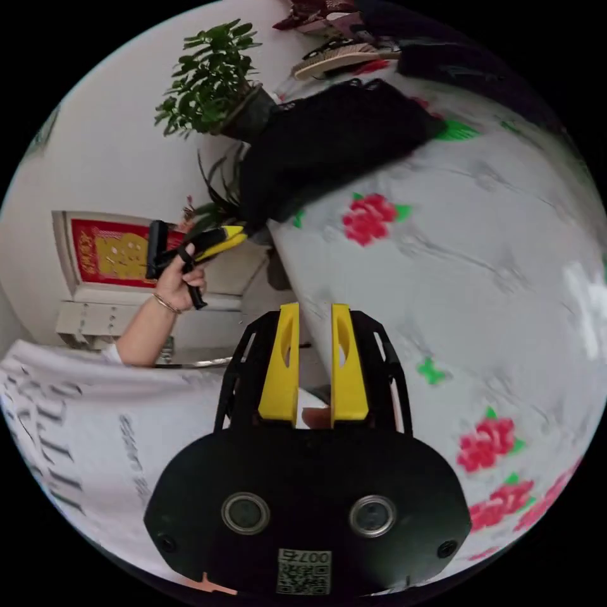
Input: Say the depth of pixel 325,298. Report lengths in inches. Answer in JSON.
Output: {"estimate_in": 11.5}
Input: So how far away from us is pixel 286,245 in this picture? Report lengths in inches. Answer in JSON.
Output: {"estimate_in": 14.8}
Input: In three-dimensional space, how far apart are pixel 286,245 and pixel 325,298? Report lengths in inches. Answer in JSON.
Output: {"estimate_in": 6.6}
